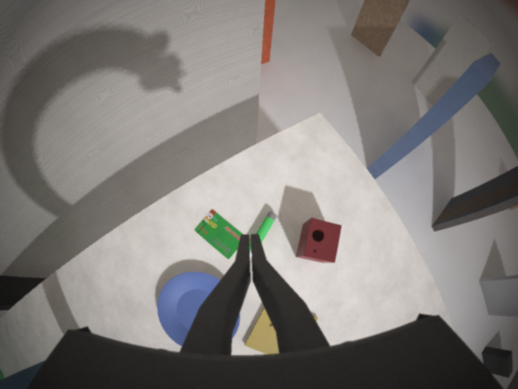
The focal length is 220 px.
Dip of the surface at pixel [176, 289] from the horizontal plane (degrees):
26 degrees
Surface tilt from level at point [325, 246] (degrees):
0 degrees
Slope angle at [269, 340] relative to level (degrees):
0 degrees
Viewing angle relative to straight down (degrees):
18 degrees
